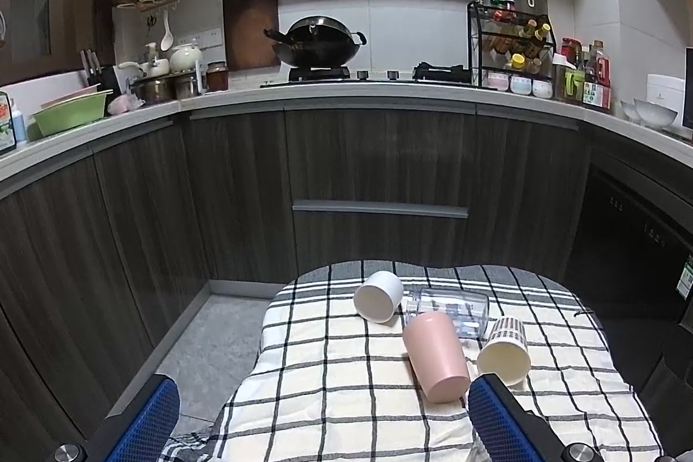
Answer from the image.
Operator: Suppose a calibration error shifted a marker from the pink cup at 433,348 to the wok at 316,42. In which direction is the shift, right or left?
Robot: left
Operator: Suppose a sound pulse were emitted from the camera. Which would it hit later, the wok at 316,42 or the small cup at 378,299?
Robot: the wok
Operator: A robot ignoring depth compares the image sizes of the small cup at 378,299 and the wok at 316,42. Would it overestimate or underestimate the true size of the wok at 316,42 relative to the small cup at 378,299?
Robot: underestimate
